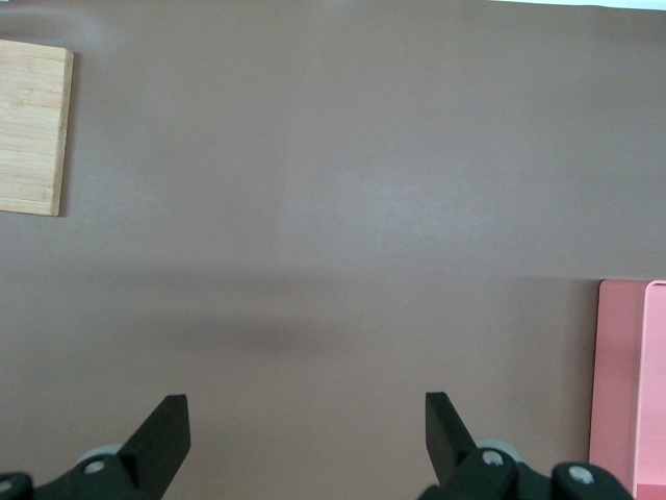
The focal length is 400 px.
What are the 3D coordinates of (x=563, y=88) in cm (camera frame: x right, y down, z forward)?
(33.1, -23.8, 57.9)

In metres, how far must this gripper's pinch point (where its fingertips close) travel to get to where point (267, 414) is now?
0.477

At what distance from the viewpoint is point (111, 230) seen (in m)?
0.590

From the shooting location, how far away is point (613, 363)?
1.812 feet

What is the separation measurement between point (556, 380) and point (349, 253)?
36.0 cm

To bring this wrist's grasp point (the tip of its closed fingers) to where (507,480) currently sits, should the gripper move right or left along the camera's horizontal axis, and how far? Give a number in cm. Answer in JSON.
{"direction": "right", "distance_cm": 5.2}

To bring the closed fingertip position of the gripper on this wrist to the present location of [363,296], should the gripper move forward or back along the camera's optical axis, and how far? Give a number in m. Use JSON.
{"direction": "forward", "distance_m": 0.427}

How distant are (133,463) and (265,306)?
482mm

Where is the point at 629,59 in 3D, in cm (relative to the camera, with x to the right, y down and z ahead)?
(42.4, -27.7, 57.7)

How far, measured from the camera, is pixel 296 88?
0.583 metres

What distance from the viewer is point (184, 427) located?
5.79 inches

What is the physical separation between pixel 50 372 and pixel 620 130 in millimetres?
914

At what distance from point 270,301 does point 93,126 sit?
0.365 m

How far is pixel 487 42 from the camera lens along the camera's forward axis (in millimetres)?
578

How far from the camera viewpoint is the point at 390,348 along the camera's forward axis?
1.943 feet

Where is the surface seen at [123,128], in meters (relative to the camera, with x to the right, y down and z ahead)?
(-0.311, -0.180, 0.586)

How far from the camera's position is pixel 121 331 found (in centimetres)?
59.4

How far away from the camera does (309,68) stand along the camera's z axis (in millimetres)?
582

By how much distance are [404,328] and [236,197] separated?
0.311 meters

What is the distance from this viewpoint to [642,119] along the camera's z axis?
579mm

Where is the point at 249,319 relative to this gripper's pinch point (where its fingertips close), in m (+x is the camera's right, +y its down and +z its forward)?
(-0.116, 0.040, 0.429)

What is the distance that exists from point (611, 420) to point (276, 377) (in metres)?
0.471
